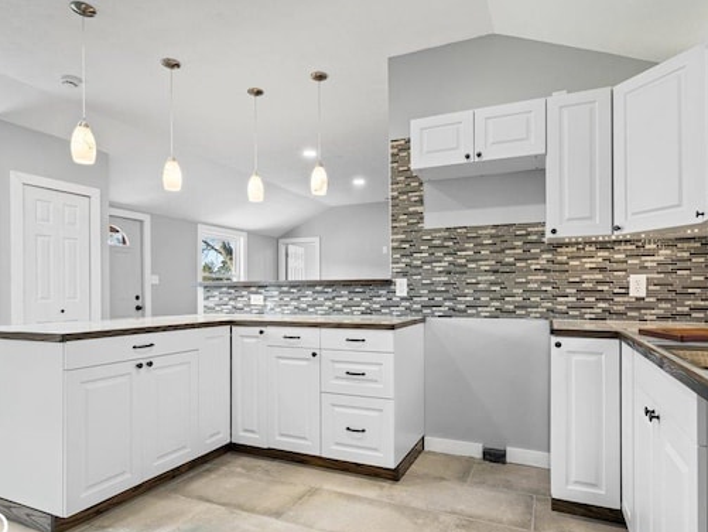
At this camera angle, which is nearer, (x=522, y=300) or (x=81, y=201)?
(x=522, y=300)

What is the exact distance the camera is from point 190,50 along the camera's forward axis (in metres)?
2.98

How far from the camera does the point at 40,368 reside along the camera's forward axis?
1.95 meters

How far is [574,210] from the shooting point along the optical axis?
2.37 m

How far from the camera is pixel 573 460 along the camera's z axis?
2.04 metres

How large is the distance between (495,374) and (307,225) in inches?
232

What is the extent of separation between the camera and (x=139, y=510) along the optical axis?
2.15 m

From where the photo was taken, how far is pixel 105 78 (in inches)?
135

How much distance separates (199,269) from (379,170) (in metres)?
3.04

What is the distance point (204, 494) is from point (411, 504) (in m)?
1.08

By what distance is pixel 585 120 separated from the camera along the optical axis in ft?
7.68

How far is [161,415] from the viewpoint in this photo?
7.81 ft

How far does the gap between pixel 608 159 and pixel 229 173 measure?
185 inches

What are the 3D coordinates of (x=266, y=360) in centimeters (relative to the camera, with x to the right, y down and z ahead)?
(-55, 59, 281)

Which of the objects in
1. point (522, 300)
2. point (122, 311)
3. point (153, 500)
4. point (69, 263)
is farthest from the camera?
point (122, 311)

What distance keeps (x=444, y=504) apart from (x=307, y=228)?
21.2 feet

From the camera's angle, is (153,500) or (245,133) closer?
(153,500)

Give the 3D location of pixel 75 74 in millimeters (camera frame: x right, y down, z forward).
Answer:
(-2059, -1414, 3377)

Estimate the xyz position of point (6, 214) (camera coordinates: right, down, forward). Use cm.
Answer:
(-289, -42, 377)

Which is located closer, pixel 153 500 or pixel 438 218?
pixel 153 500

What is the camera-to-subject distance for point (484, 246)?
2.88 m

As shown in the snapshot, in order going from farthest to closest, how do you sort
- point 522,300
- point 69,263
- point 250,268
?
point 250,268, point 69,263, point 522,300

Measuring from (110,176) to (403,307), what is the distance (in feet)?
12.4
